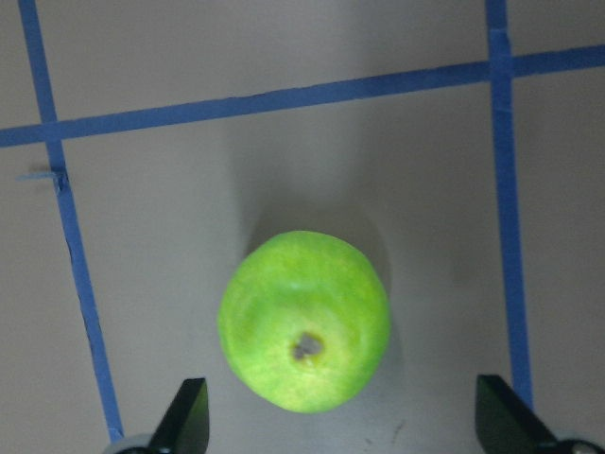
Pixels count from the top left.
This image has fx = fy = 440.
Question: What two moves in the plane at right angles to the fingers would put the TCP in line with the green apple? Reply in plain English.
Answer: The gripper is lined up with the green apple once it moves 0.012 m to the left and 0.021 m up.

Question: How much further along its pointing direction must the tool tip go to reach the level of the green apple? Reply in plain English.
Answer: In the pointing direction, the distance still to close between the jaws and the green apple is 0.010 m.

